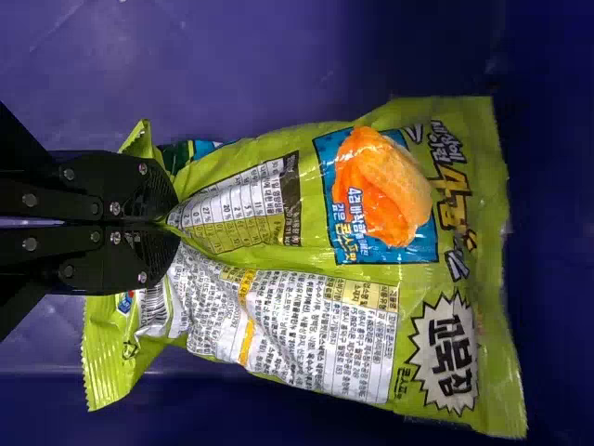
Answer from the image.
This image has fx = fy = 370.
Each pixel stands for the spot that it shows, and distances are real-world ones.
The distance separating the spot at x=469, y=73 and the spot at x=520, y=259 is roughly 4.8 inches.
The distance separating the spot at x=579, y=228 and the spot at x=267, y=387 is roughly 7.1 inches.
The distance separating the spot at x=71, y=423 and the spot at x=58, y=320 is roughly 2.8 inches.
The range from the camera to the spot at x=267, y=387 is 8.2 inches.
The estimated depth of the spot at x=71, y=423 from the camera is 7.3 inches.
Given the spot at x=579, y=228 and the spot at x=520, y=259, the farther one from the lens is the spot at x=520, y=259.
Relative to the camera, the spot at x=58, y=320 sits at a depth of 9.1 inches.
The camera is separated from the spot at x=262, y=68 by 9.2 inches.
